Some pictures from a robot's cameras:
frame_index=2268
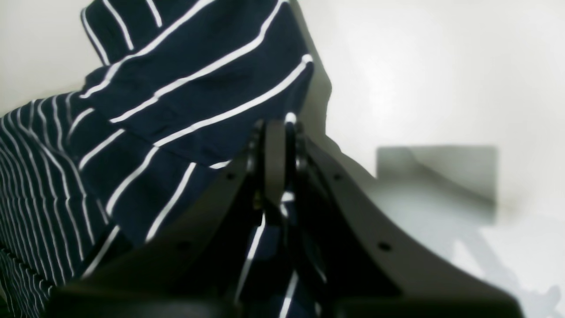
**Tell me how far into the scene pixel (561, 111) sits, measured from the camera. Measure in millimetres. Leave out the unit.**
98

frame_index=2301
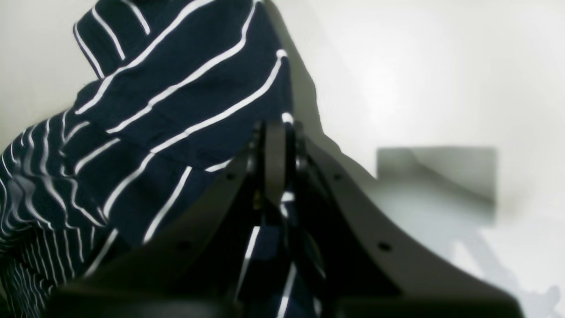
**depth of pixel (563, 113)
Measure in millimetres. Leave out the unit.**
102

